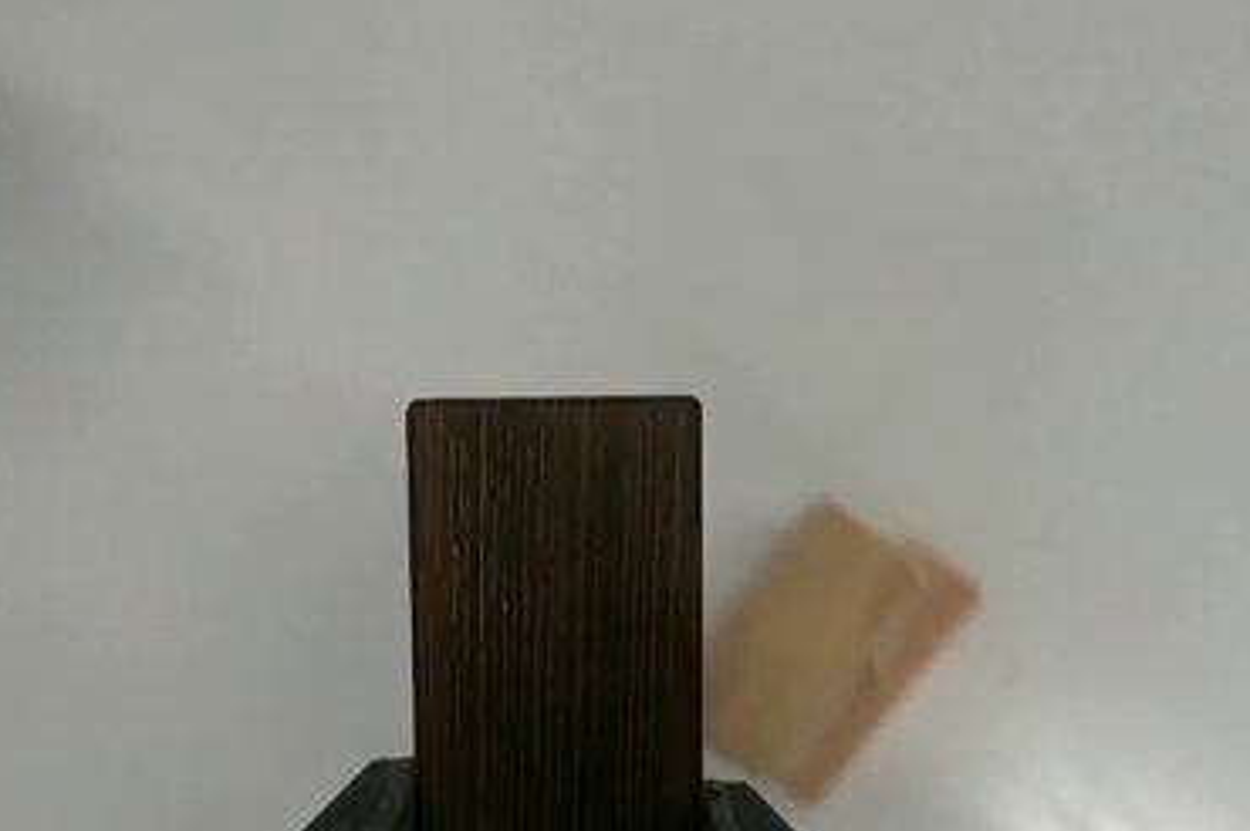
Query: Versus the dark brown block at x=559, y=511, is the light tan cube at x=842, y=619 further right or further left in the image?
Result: right
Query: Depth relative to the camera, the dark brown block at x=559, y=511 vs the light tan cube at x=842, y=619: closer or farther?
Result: closer
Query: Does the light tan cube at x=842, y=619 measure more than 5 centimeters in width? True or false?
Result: true
